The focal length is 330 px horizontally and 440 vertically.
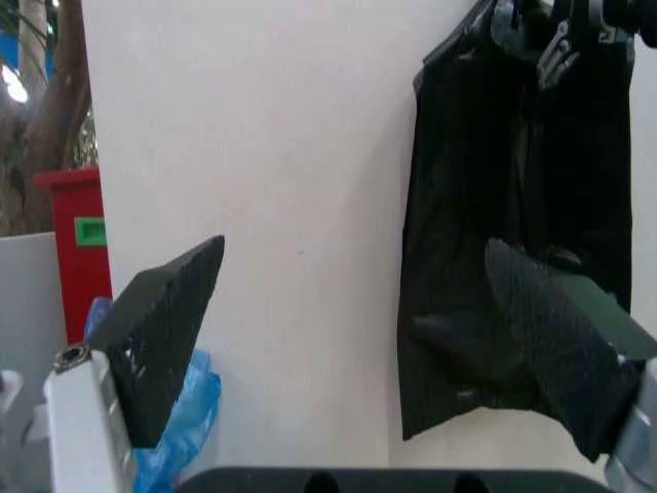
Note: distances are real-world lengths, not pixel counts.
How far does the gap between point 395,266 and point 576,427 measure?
0.429 meters

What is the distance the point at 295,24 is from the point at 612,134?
0.422 metres

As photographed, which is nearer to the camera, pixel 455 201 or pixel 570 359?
pixel 570 359

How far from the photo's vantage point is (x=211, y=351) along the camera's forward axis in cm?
50.3

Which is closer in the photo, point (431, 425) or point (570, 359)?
point (570, 359)

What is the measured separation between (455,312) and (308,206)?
237 mm

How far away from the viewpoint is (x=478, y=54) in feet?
1.374

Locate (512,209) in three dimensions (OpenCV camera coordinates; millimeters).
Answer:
(267, -43, 473)

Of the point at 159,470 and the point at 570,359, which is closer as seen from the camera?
the point at 570,359

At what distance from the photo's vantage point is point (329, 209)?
486 millimetres

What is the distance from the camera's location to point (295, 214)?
48.4cm

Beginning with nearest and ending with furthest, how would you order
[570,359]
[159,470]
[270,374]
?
1. [570,359]
2. [159,470]
3. [270,374]

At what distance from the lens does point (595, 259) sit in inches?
17.63

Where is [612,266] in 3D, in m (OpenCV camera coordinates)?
(0.382, 0.018, 0.440)

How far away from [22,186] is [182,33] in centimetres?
60.0

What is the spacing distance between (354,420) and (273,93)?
1.293ft

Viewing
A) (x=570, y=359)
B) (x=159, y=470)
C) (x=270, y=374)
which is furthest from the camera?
(x=270, y=374)

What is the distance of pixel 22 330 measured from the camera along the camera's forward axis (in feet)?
2.120

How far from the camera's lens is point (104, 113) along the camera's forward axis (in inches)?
17.43

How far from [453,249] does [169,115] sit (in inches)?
16.09

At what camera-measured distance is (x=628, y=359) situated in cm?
6.7

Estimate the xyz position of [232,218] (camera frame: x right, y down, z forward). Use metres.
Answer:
(-0.134, -0.033, 0.477)

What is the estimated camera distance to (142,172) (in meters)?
0.457
